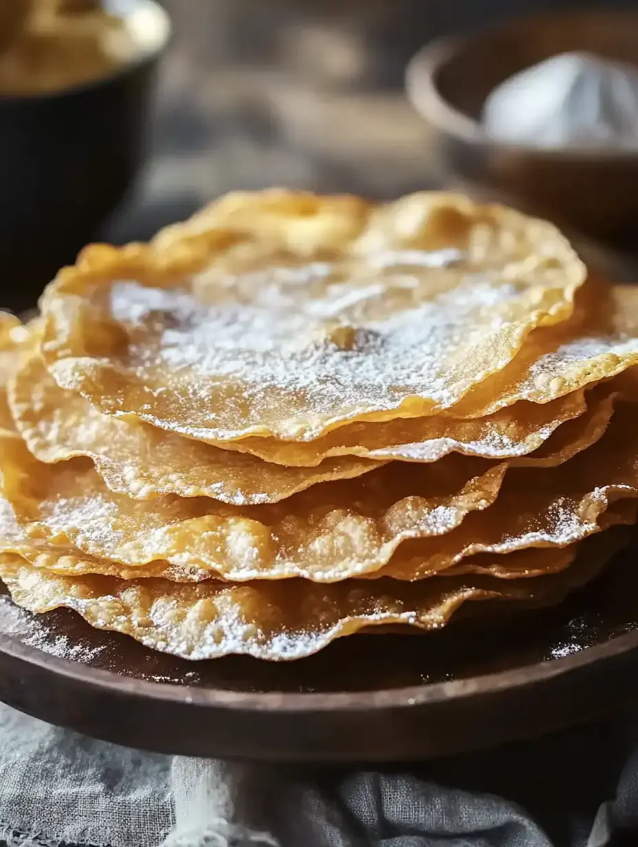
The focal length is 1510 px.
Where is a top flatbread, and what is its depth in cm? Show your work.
Pixel: (304, 316)
Edge pixels: (46, 350), (584, 273)
Apparent span = √((584 − 46)² + (350 − 273)²) = 543 px
True span ≈ 18.1 cm
Distance from the camera = focal length × true span ÷ apparent span = 1510 × 18.1 ÷ 543 = 50.3 cm
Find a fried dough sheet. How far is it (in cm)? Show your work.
Pixel: (225, 469)
Edge pixels: (22, 435), (598, 435)
Apparent span = 598 − 22 = 576 px
True span ≈ 17.4 cm
Distance from the camera = focal length × true span ÷ apparent span = 1510 × 17.4 ÷ 576 = 45.6 cm
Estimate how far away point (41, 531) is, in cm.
45.4
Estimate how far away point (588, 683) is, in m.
0.421
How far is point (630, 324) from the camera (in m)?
0.499
